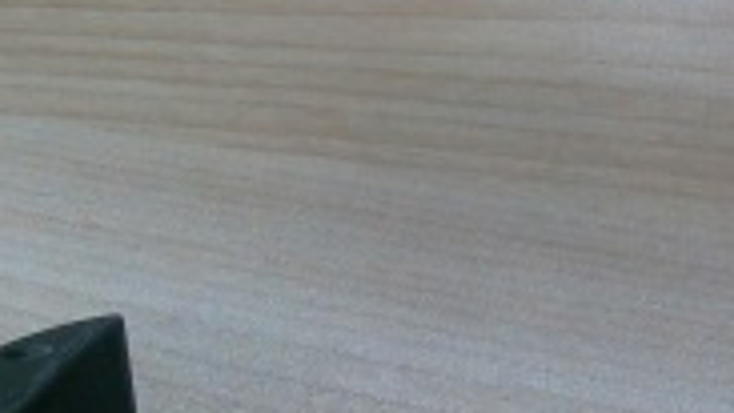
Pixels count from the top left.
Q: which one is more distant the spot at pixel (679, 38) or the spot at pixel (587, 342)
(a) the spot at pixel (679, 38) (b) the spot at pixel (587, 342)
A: (a)
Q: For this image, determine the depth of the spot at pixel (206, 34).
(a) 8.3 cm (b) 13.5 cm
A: (b)
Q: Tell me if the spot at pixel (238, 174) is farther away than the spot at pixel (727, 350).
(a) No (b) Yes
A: (b)
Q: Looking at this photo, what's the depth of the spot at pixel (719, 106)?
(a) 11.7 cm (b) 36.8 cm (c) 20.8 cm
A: (a)
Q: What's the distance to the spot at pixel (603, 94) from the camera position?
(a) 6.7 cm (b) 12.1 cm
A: (b)
